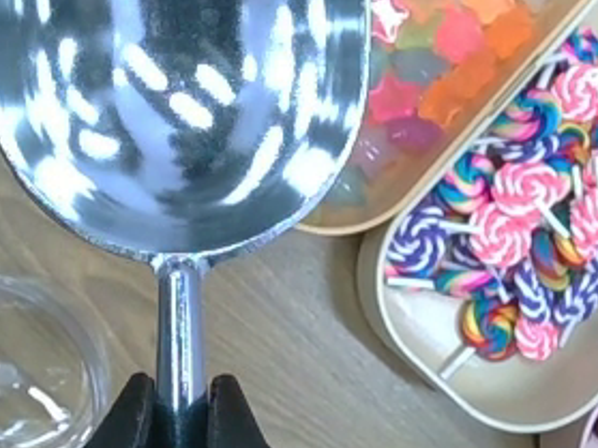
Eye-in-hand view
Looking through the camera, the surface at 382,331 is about 12 inches away.
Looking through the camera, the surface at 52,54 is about 5 inches away.
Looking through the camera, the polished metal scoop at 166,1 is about 5 inches away.
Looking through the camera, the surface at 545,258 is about 13 inches away.
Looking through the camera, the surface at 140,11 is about 5 inches away.
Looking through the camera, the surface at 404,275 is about 13 inches away.
